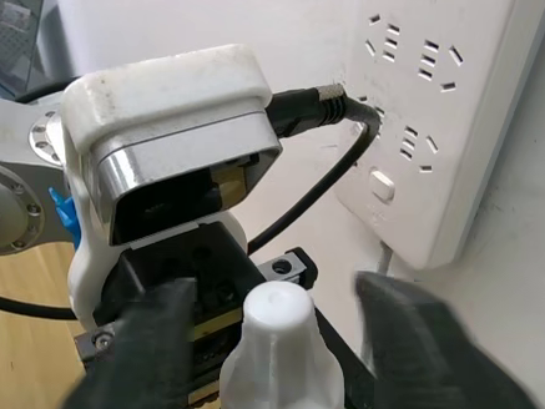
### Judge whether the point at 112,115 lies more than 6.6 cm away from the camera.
Yes.

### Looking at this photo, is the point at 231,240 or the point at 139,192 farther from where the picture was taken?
point at 231,240

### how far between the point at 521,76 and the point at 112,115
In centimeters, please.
17.2

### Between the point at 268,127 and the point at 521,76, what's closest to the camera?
point at 268,127

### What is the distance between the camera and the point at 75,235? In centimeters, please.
18.0

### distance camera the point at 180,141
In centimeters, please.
10.7

